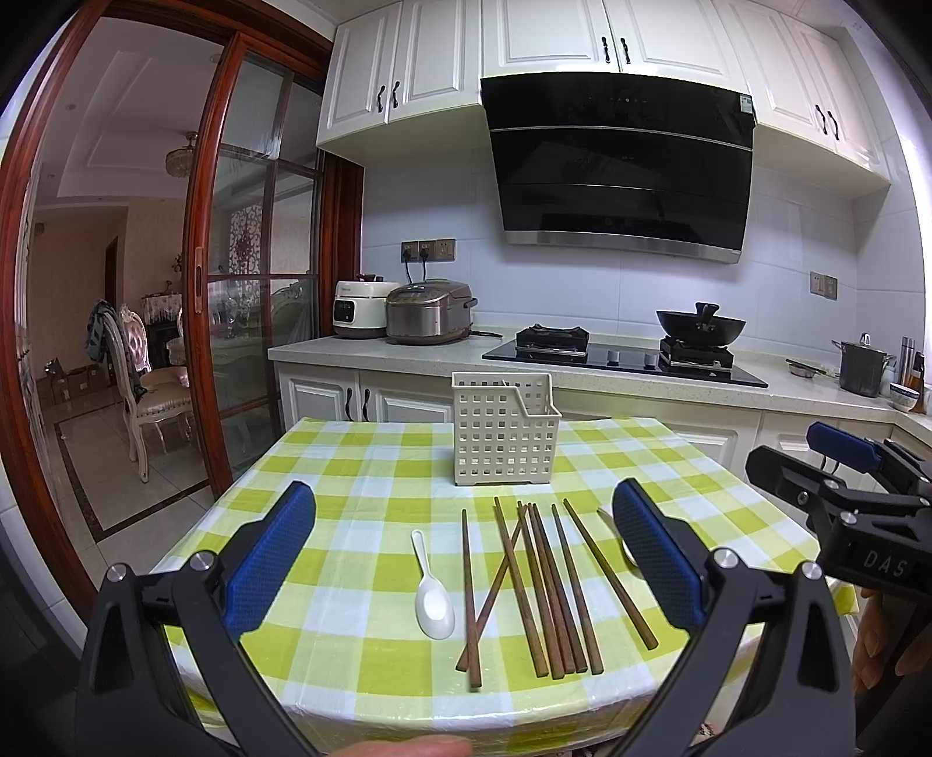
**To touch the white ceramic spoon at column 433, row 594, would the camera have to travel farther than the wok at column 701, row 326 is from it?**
no

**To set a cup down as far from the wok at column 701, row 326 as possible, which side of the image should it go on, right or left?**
left

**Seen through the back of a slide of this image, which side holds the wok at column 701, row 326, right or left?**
left

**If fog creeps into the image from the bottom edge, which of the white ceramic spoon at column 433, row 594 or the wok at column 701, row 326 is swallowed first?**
the white ceramic spoon

